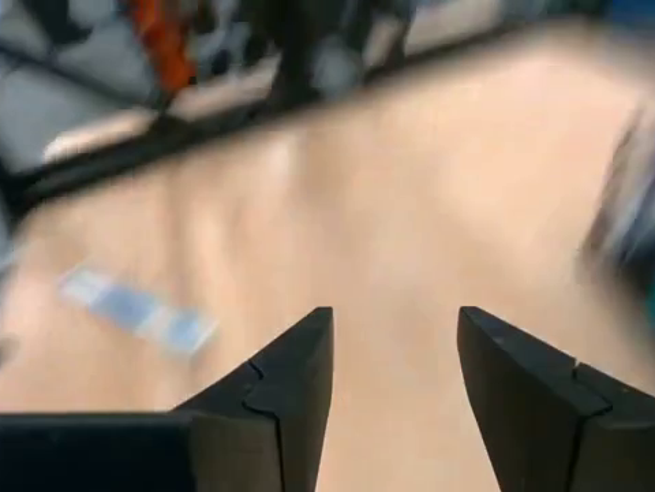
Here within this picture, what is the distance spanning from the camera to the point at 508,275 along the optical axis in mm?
322

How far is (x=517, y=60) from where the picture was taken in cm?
58.0

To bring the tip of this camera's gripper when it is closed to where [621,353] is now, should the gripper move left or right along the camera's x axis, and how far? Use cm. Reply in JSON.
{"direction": "right", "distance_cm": 16.6}

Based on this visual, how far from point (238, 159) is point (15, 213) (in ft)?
0.859

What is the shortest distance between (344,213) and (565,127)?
0.254m

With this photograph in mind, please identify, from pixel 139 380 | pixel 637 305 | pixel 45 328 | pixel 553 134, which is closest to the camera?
pixel 637 305

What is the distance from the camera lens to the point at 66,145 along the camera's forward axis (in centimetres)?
62.7

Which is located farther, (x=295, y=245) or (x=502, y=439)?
(x=295, y=245)

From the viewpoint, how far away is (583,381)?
0.211 feet

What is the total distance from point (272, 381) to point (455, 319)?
258 millimetres

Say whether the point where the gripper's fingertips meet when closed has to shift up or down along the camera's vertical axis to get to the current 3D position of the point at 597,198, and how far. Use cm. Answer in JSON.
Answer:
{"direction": "up", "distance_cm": 5.9}

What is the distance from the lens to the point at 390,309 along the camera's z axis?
322 mm

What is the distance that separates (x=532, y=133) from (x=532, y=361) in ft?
1.447

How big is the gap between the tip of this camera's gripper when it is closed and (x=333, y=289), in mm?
240

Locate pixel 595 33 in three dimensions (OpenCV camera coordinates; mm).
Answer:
(380, -301, 598)

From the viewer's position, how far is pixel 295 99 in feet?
1.860

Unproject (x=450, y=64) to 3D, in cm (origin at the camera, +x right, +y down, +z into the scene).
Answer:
(17.0, -24.8, 59.3)

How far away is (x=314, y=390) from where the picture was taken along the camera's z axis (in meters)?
0.079

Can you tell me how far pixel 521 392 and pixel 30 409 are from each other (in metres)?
0.361

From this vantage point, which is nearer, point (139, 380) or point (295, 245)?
point (139, 380)

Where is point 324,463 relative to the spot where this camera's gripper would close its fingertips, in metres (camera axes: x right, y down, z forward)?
(-0.019, 0.106, 0.144)

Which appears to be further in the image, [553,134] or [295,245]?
[553,134]

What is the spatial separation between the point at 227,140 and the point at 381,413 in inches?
15.85

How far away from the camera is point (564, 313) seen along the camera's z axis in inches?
11.37

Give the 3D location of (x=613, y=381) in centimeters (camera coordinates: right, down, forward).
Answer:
(4.4, 2.1, 6.4)

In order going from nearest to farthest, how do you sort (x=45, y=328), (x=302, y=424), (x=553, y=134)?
(x=302, y=424) → (x=45, y=328) → (x=553, y=134)

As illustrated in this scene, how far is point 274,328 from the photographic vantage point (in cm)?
33.1
